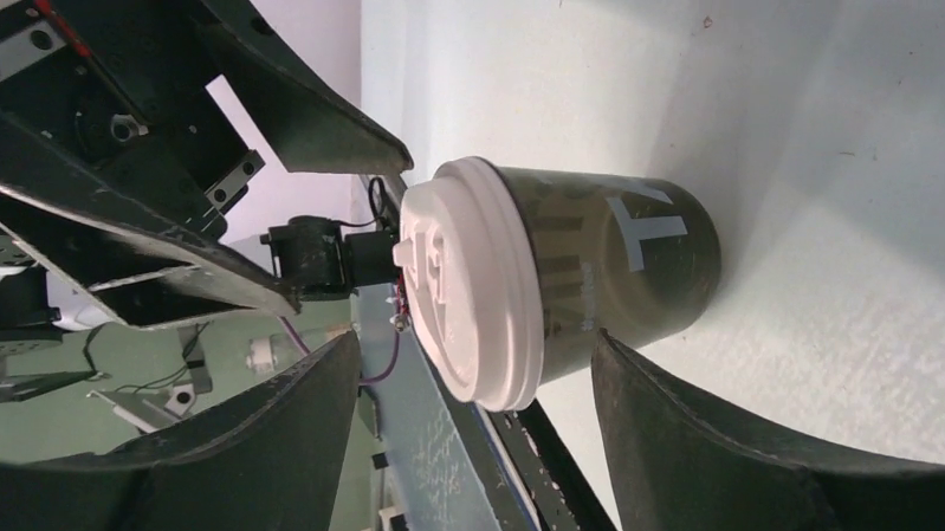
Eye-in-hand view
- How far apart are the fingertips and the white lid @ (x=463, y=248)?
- 3 cm
